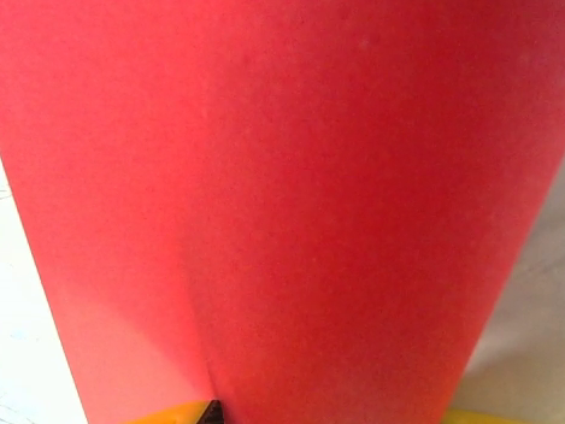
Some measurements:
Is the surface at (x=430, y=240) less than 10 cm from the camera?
yep
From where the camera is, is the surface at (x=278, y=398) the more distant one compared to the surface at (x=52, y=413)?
nope
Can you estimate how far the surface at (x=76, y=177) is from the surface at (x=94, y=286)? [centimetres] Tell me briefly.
Around 2.6 cm, point to point.
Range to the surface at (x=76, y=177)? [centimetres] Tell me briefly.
Close to 8.4 cm.
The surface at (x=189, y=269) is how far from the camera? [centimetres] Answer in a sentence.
It's 8.3 cm away.
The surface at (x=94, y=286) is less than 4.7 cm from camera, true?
nope
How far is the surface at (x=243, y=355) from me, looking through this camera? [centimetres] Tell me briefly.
Around 8.6 cm.
